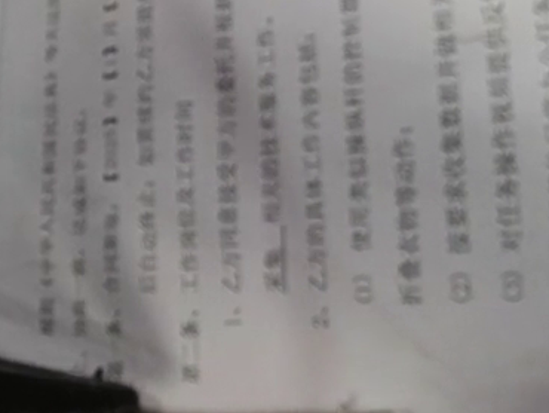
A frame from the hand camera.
Which one's further back, point 79,127 or point 480,330? point 79,127
In three-dimensional space, how far apart are point 177,247 and point 407,101? 56 mm
Estimate how far from the lens point 241,85 is. 159 mm
Point 189,66 is how far from the camera? 165 mm
Compute the depth of point 407,101 in camera coordinates. 144 mm
